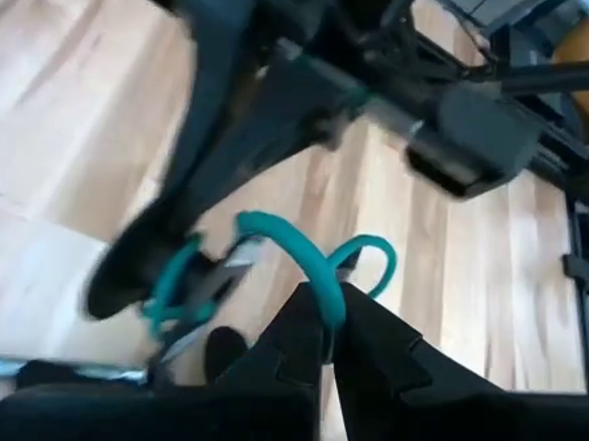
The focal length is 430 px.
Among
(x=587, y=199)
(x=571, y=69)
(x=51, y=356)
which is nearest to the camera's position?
(x=51, y=356)

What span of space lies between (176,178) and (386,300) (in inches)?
9.14

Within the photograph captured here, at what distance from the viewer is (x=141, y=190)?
0.28 m

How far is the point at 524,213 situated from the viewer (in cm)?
48.2

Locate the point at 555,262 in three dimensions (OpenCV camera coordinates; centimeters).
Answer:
(28.2, 4.6, 47.5)

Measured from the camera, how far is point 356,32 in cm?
15.0

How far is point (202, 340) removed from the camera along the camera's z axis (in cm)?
26.6

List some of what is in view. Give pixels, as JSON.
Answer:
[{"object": "teal cord", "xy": [326, 280]}]

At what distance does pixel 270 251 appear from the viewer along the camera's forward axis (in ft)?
1.02

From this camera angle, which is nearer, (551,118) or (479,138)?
(479,138)

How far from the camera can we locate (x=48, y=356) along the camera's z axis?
220 millimetres

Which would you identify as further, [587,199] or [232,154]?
[587,199]

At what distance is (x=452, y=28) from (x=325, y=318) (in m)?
0.56

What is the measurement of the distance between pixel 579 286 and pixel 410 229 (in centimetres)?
23.8

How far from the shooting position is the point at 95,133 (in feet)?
0.91

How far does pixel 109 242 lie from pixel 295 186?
5.80 inches

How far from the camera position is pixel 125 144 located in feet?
0.94

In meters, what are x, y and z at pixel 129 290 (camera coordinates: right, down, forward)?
(-0.060, 0.025, 0.152)
